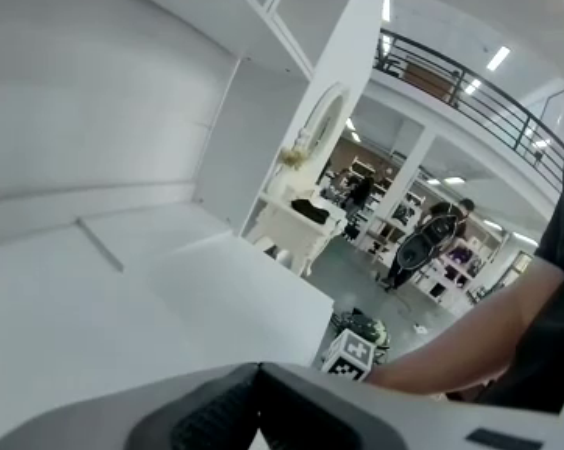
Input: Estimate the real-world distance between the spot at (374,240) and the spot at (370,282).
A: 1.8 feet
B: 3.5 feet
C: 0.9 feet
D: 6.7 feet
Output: B: 3.5 feet
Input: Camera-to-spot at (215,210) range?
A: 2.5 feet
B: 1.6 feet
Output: A: 2.5 feet
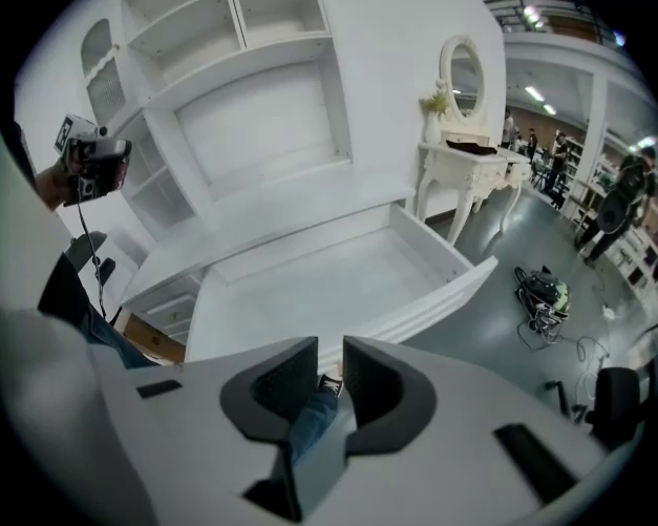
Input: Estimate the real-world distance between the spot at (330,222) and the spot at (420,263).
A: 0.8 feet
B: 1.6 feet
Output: A: 0.8 feet
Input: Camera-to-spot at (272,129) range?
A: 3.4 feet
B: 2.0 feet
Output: B: 2.0 feet
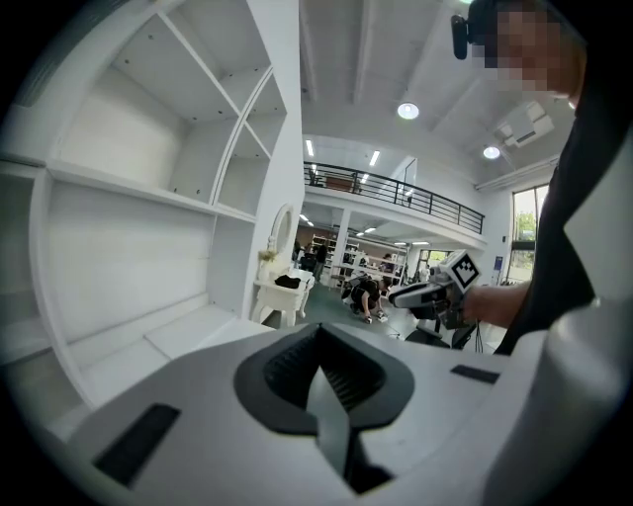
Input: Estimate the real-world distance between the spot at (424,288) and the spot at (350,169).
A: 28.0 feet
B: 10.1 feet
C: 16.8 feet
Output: C: 16.8 feet
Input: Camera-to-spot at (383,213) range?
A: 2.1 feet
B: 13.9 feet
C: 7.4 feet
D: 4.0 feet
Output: B: 13.9 feet
